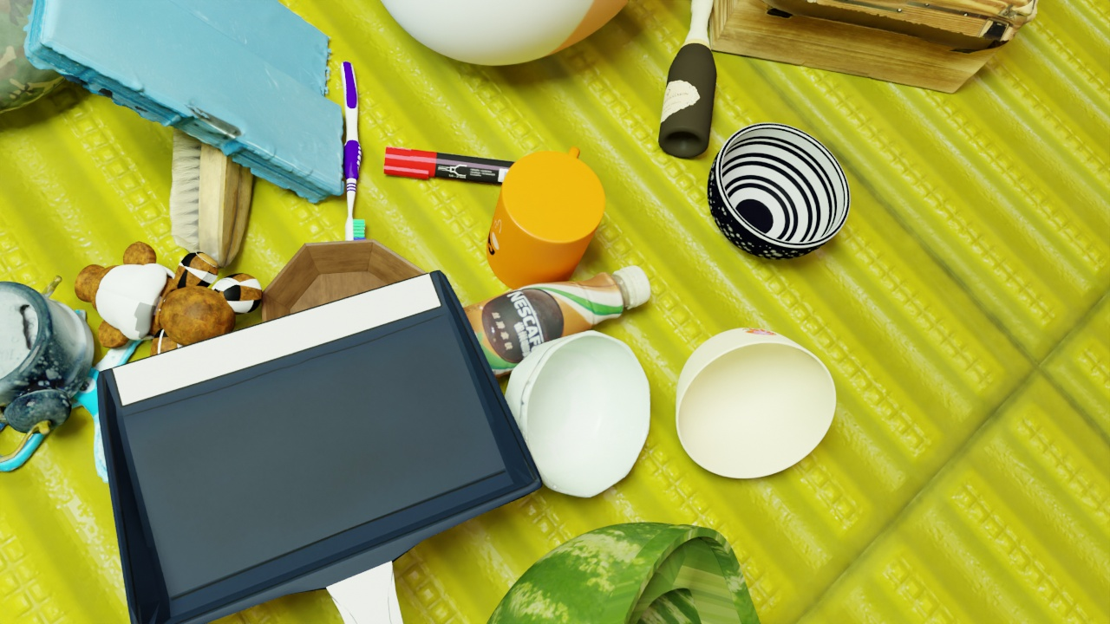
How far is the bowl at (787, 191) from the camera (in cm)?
69.3
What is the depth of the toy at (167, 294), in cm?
55.6
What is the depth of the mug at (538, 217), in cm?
63.0
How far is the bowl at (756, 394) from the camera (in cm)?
61.3
